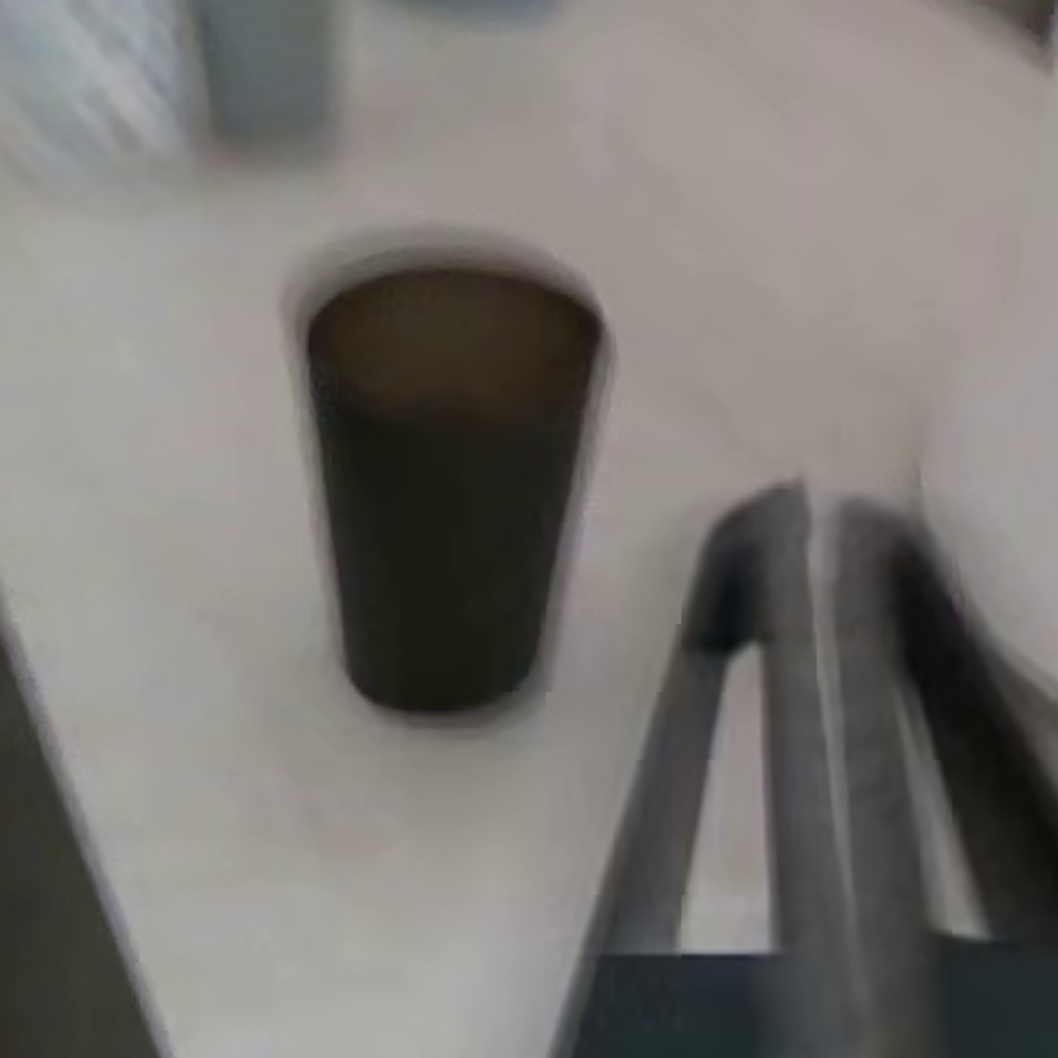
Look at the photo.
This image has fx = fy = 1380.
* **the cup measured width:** 65 mm
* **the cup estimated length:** 127 mm
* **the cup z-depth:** 332 mm
